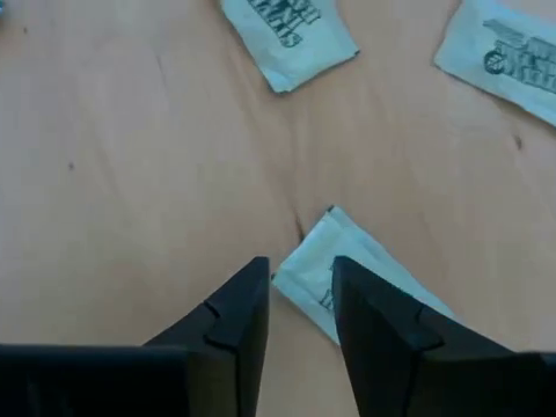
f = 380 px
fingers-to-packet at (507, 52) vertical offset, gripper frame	Up 6 cm.
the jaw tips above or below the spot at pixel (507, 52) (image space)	Below.
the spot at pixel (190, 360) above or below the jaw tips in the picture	Below.
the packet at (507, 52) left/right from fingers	Right 8 cm.
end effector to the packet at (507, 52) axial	5 cm.
